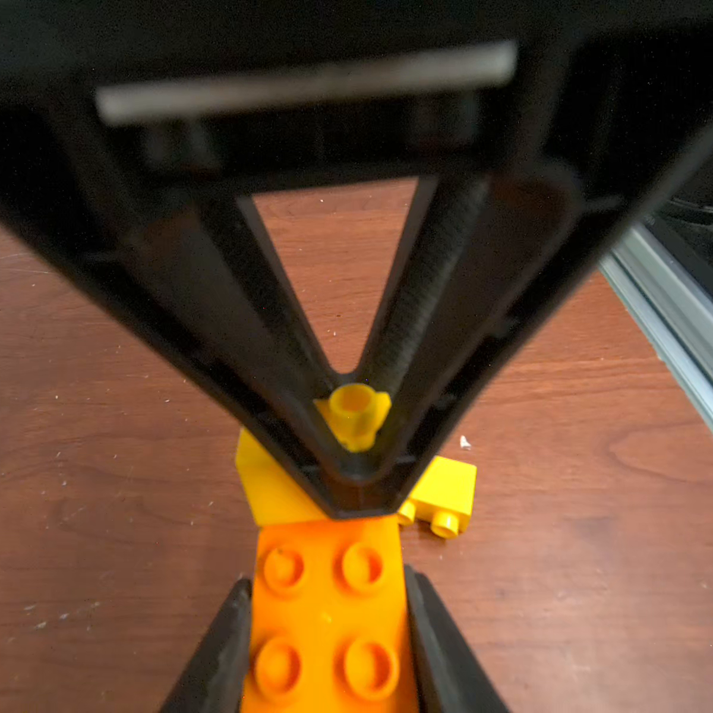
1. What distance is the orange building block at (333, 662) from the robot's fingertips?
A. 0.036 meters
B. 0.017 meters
B
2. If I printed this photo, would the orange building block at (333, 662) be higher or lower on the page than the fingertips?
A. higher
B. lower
B
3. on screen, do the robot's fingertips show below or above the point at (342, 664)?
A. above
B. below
A
